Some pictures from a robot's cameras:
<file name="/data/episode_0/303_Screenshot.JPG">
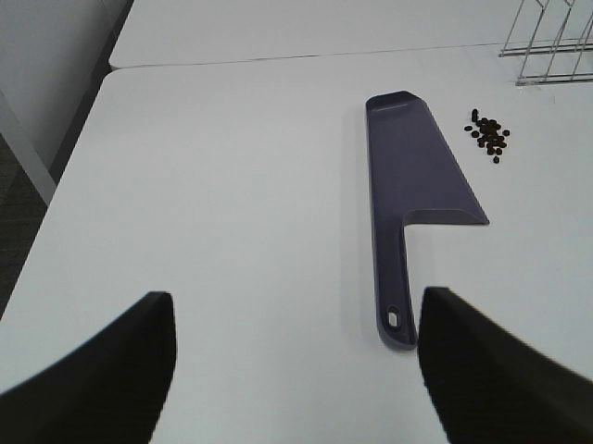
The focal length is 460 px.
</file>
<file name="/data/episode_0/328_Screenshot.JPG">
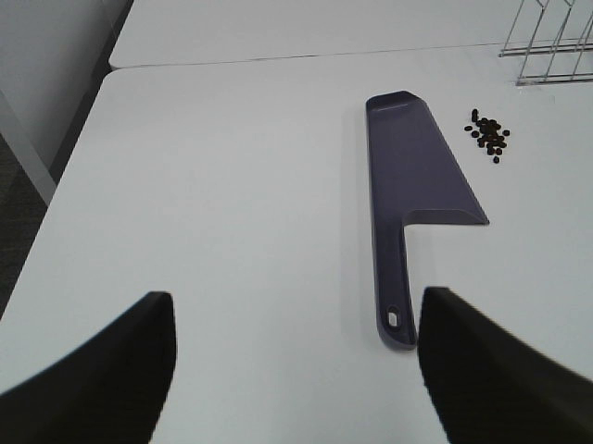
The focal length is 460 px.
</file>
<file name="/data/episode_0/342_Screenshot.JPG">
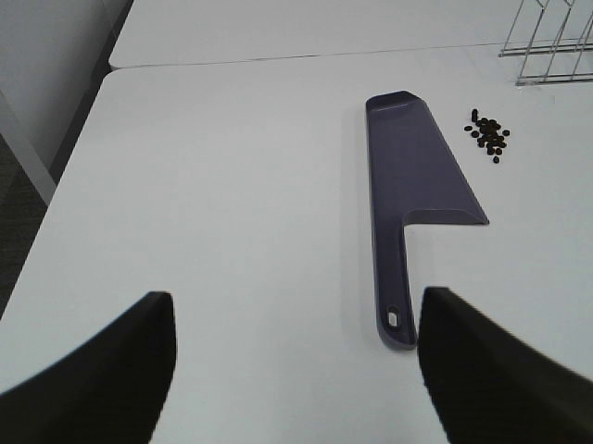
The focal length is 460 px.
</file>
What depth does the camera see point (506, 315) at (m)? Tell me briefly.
In camera coordinates, point (506, 315) has a depth of 0.377m.

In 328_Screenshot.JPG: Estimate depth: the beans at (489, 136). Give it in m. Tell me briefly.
The distance between the lens and the beans at (489, 136) is 0.507m.

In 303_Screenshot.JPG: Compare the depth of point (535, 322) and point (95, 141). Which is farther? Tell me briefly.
Of the pair point (535, 322) and point (95, 141), the one farther out is point (95, 141).

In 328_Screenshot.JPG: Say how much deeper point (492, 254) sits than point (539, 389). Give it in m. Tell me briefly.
Along the optical axis, point (492, 254) is offset behind point (539, 389) by 0.341m.

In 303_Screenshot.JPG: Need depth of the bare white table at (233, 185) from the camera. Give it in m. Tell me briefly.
The bare white table at (233, 185) appears at a camera distance of 0.489m.

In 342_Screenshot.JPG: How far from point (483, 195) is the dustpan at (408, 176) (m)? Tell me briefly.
The straight-line distance between the dustpan at (408, 176) and point (483, 195) is 0.075m.

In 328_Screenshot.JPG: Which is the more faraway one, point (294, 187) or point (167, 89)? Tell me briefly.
Of point (294, 187) and point (167, 89), the more distant from the viewpoint is point (167, 89).

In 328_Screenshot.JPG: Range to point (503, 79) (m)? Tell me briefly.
The distance between the lens and point (503, 79) is 0.575m.

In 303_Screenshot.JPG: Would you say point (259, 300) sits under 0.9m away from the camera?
yes

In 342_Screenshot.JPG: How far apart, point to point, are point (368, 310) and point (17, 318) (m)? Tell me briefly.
The actual distance between point (368, 310) and point (17, 318) is close to 0.304m.

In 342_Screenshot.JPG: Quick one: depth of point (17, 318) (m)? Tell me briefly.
The estimated depth of point (17, 318) from the camera is 0.402m.

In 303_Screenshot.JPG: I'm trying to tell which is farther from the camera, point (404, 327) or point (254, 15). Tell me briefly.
Between point (404, 327) and point (254, 15), the object deeper in the scene is point (254, 15).

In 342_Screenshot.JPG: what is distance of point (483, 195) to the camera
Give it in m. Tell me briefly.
Point (483, 195) appears at a camera distance of 0.457m.

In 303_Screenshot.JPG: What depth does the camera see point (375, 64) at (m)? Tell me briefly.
The camera is separated from point (375, 64) by 0.616m.

